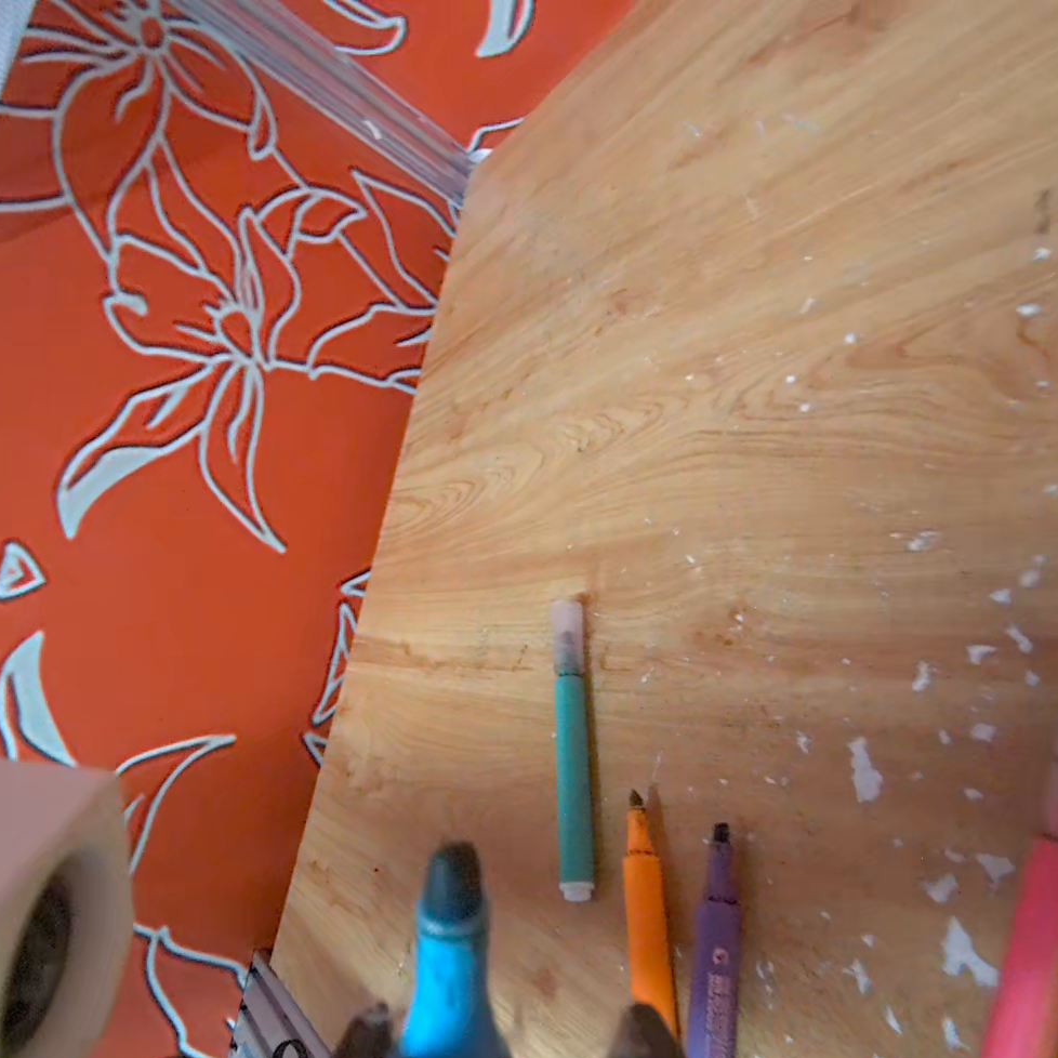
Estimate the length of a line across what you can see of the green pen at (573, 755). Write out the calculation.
Actual span: about 14.2 cm
Edge pixels: (567, 597), (579, 900)
Span in pixels = sqrt((579 - 567)^2 + (900 - 597)^2) = 303 px
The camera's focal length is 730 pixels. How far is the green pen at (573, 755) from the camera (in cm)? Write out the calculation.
Depth = focal length * actual span / span in pixels = 730 * 14.2 / 303 = 34.2 cm
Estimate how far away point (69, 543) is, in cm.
56.7
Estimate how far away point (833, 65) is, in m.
0.337
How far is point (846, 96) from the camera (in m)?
0.325
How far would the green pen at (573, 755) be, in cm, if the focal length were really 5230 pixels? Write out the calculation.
Depth = focal length * actual span / span in pixels = 5230 * 14.2 / 303 = 245.1 cm
